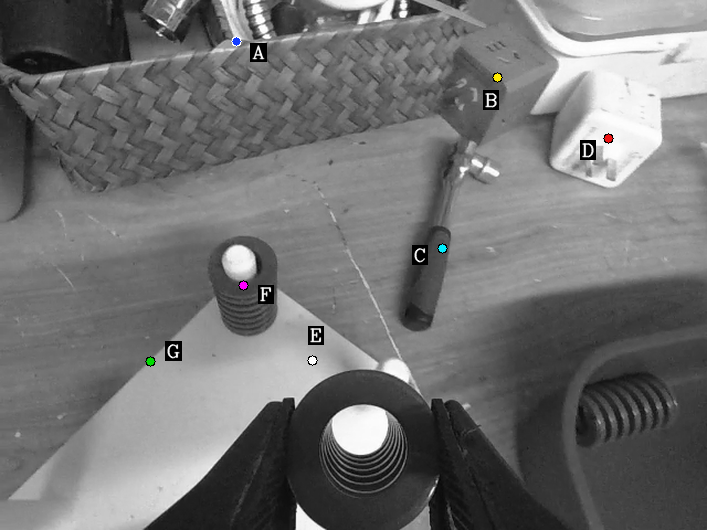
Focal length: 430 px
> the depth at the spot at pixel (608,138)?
About 29.8cm.
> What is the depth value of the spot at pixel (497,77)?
About 28.8cm.
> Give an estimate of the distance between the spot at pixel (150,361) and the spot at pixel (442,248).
About 17.2cm.
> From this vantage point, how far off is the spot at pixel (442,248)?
About 26.3cm.
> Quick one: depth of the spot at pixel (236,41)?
About 22.0cm.
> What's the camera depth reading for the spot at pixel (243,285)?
About 18.6cm.
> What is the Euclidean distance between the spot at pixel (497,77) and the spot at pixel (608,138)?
About 9.0cm.
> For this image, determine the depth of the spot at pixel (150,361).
About 21.2cm.
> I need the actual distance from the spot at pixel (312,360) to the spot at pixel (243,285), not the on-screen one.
About 6.1cm.
